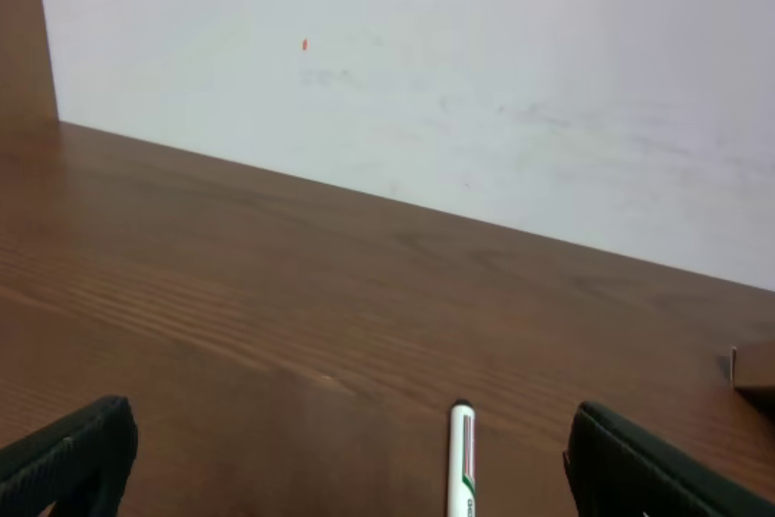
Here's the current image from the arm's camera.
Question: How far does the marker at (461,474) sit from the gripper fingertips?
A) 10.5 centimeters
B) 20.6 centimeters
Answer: B

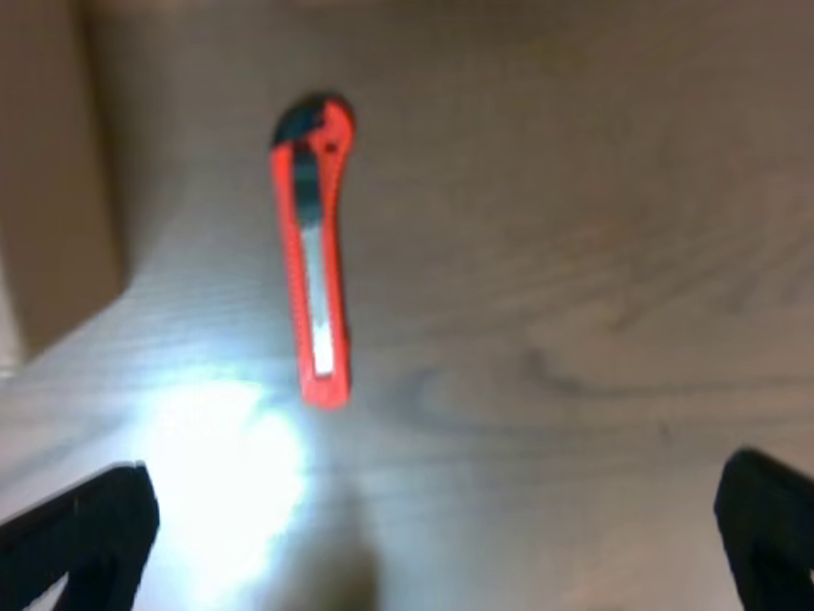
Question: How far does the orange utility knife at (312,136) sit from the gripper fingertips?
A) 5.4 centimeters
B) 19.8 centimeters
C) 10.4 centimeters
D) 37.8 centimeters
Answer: B

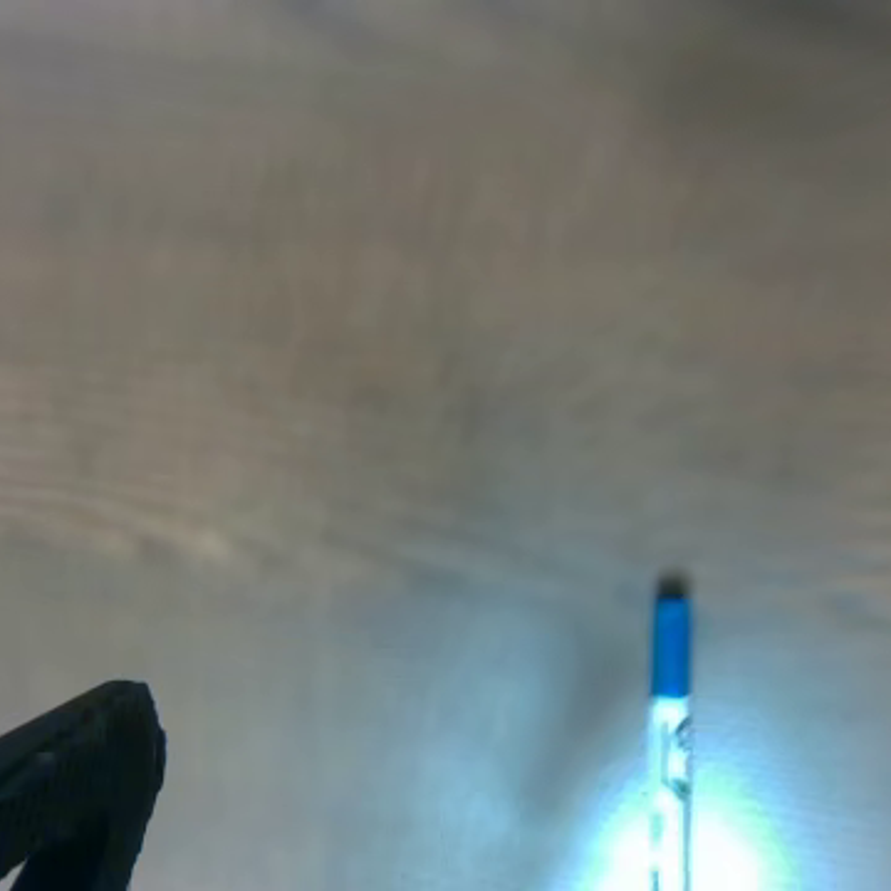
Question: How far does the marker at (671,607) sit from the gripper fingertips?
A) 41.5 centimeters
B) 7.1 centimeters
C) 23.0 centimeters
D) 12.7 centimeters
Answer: C

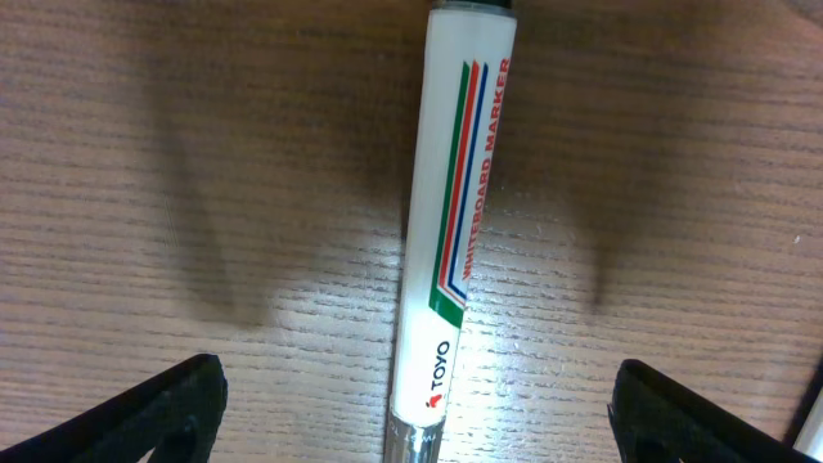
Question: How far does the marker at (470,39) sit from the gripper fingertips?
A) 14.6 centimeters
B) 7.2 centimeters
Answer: B

